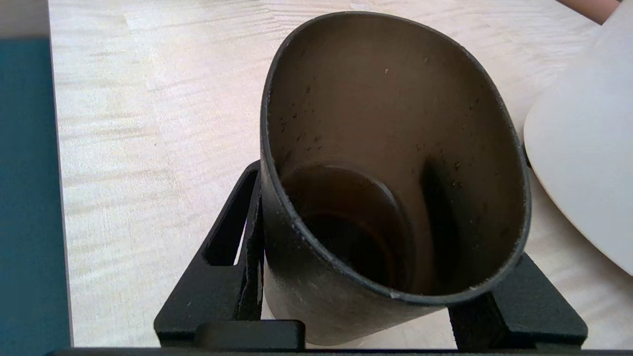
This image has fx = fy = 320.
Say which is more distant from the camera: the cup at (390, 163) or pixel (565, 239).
Pixel (565, 239).
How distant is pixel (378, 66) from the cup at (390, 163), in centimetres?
3.3 cm.
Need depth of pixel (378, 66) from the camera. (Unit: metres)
0.090 m.
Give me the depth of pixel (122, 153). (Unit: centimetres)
18.8 cm.
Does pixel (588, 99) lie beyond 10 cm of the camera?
Yes.
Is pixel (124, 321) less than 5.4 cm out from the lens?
No.
